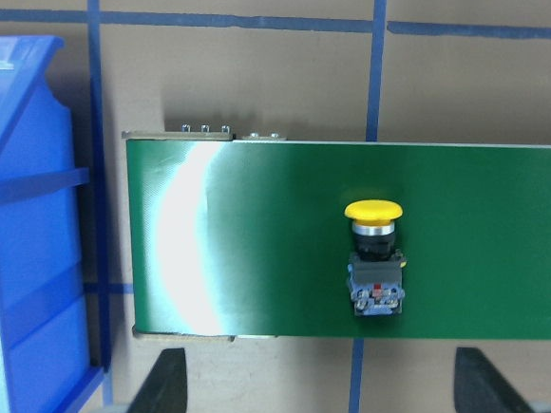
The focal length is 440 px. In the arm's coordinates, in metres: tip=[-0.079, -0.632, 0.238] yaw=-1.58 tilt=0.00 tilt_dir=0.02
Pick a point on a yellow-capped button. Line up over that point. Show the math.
Yellow-capped button: pixel (370, 213)
Where the gripper would land: (308, 249)
Offset right in the picture ≈ 0.044 m
Offset up in the picture ≈ 0.029 m
Picture right, in the arm's axes = (cos(yaw), sin(yaw)) = (cos(-1.58), sin(-1.58)) = (-0.009, -1.000)
Picture up, in the arm's axes = (-sin(yaw), cos(yaw)) = (1.000, -0.009)
Move = offset right · picture right + offset up · picture up = 0.044 · (-0.009, -1.000) + 0.029 · (1.000, -0.009) = (0.029, -0.044) m
Target = tip + move = (-0.079, -0.632) + (0.029, -0.044) = (-0.050, -0.676) m
Length of the move = √(0.029² + (-0.044)²) = 0.053 m
Lined up before the move (within 0.02 m)? 0.053 ≥ 0.02, so no
